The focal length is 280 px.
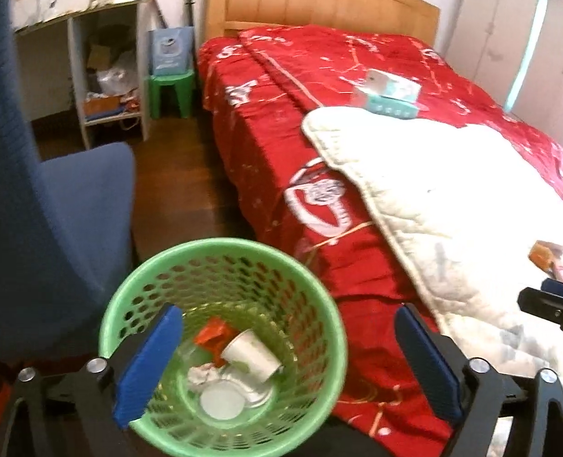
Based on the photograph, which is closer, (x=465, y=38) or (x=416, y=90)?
(x=416, y=90)

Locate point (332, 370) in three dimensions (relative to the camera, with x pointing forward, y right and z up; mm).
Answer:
(268, 53, -150)

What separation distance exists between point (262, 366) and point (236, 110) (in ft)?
2.095

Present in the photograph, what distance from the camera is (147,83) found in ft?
4.222

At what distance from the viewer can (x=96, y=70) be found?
3.501ft

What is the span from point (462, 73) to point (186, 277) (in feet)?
8.533

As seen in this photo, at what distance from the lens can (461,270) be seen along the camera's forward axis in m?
0.263

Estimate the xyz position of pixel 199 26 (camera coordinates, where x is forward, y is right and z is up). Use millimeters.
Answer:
(1327, -502, 1216)

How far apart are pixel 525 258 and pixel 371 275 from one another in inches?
9.62

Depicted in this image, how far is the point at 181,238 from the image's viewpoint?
37.19 inches

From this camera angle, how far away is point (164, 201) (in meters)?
1.055

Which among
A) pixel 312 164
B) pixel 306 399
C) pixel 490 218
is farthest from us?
pixel 312 164

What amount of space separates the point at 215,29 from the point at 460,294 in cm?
171.3

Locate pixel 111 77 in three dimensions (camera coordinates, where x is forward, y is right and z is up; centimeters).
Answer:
(109.4, -87.7, 77.1)

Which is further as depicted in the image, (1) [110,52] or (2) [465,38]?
(2) [465,38]

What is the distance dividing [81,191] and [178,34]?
1324 millimetres

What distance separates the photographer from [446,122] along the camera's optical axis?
2.266 feet

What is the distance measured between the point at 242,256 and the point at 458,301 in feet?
0.880

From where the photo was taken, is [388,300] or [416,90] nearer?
[388,300]

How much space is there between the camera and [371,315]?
31.1cm

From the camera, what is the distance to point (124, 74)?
44.11 inches

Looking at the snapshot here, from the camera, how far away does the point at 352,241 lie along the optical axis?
1.228 feet

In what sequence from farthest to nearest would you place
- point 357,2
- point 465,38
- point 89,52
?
point 465,38, point 357,2, point 89,52
